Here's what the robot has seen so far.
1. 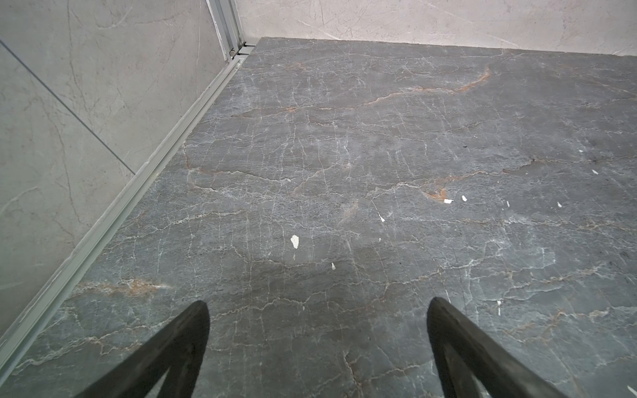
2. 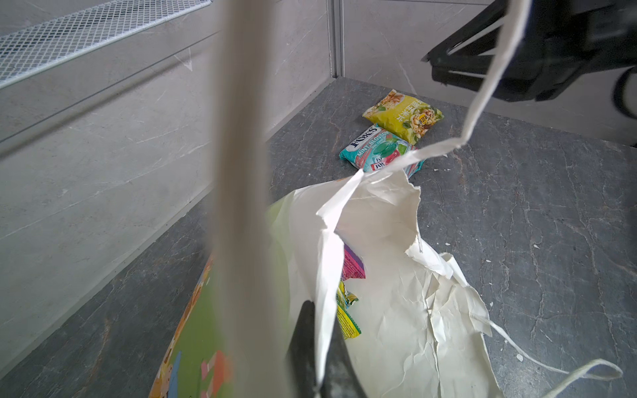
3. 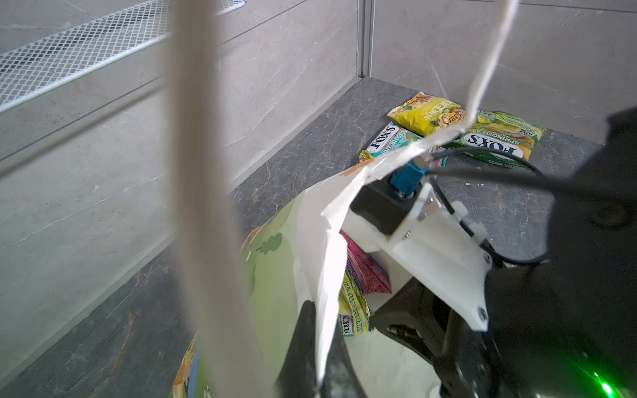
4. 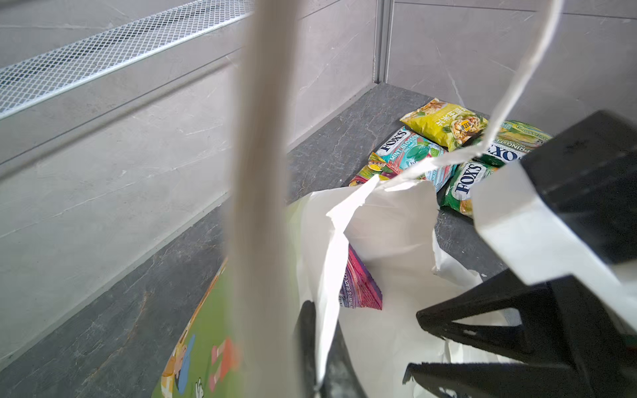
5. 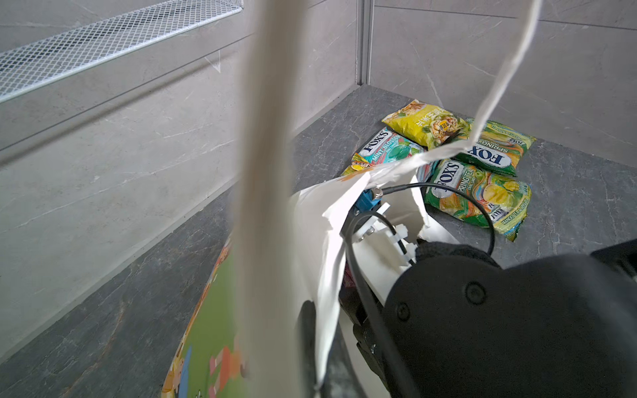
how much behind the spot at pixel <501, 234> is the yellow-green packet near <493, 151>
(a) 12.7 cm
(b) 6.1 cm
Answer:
b
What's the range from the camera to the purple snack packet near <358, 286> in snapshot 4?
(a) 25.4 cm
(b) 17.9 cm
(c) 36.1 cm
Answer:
a
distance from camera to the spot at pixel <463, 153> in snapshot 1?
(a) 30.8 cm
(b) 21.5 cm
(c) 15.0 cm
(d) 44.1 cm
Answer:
b
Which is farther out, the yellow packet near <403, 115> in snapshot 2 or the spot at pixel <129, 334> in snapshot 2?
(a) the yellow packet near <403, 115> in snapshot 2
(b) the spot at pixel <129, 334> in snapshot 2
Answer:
a
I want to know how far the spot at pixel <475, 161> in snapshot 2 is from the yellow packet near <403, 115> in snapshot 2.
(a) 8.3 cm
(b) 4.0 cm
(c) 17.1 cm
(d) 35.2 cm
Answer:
c
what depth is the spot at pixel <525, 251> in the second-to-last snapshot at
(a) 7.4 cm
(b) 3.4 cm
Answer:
a
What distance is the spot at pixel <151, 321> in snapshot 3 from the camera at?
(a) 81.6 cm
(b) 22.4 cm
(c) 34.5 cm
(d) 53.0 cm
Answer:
c
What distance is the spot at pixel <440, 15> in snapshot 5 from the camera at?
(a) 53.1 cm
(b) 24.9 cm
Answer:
a
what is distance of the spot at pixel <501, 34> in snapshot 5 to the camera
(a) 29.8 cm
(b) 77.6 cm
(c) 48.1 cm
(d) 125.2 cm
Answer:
c
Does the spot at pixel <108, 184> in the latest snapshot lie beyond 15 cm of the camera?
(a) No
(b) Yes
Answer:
b
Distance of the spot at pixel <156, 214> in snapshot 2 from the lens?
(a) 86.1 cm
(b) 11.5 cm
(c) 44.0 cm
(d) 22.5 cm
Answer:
c
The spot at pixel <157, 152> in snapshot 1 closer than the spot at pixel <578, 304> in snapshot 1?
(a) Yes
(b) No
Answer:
b
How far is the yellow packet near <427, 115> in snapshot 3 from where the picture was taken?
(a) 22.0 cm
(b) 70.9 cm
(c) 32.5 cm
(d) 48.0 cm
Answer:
d
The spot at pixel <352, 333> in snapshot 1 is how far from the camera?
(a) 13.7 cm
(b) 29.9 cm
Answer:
a
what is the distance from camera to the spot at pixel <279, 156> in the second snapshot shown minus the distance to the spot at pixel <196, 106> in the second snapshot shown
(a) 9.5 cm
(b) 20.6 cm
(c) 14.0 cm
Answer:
a
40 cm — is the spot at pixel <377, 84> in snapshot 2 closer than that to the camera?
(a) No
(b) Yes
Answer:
a
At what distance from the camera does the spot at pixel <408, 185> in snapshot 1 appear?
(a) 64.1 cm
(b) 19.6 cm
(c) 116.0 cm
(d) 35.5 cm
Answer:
b
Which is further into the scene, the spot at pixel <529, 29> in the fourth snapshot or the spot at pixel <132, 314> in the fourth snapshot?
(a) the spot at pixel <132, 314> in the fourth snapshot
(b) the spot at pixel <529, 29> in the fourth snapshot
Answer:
b
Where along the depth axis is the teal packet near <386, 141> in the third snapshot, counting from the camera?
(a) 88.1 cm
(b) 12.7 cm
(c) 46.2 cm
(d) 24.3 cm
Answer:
c
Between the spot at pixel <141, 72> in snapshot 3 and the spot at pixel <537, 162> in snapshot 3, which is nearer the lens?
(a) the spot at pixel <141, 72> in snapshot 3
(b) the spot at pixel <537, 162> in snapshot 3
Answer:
a
